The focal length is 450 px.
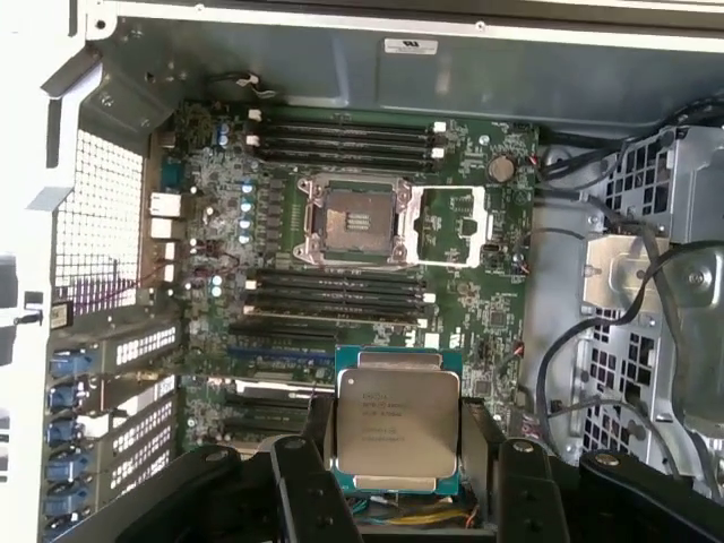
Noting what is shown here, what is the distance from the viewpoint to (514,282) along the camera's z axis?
0.374 m

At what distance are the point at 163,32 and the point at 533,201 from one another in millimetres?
292

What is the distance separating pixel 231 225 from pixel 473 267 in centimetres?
19.9

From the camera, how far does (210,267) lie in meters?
0.372

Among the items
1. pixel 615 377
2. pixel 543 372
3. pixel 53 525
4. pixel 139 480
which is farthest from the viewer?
pixel 543 372

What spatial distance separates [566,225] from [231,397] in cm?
32.3

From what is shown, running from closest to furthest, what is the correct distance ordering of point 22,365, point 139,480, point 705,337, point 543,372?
point 22,365, point 705,337, point 139,480, point 543,372

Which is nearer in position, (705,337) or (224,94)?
(705,337)

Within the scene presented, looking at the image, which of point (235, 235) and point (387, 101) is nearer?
point (387, 101)

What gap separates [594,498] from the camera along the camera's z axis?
0.351 feet

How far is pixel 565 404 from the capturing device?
391 millimetres

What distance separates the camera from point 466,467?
0.147 metres

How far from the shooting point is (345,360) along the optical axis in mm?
163

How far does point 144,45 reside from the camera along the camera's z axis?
10.01 inches

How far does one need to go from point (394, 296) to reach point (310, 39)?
201mm

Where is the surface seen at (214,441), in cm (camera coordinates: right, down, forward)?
(-12.7, 14.0, 37.9)

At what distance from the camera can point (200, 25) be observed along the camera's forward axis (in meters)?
0.228

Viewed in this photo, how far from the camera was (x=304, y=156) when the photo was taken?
36.8cm

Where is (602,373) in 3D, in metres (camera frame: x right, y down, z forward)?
(0.196, 0.079, 0.363)

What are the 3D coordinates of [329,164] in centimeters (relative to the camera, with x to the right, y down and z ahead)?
(-2.8, -9.3, 36.9)

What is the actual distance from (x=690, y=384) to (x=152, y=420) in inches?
14.57

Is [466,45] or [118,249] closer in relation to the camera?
[466,45]

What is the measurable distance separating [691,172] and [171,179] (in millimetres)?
377
